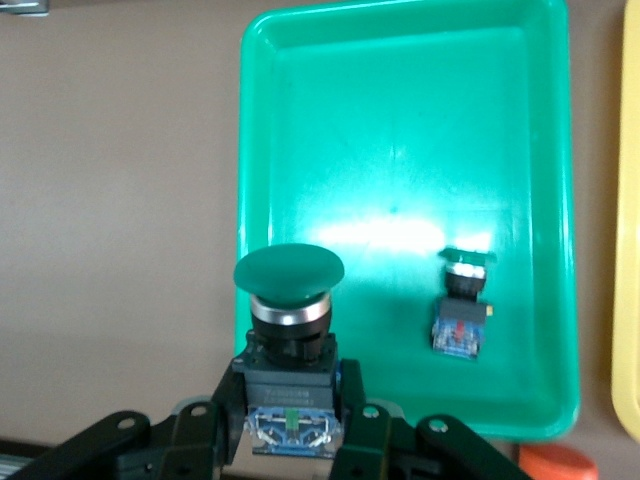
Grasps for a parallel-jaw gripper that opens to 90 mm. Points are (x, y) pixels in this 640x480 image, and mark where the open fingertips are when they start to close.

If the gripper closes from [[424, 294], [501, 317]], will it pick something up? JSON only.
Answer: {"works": true}

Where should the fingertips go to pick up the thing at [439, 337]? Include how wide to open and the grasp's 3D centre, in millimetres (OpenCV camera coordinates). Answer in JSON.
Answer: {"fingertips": [[422, 300], [500, 322]], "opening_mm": 59, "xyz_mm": [106, 53, 297]}

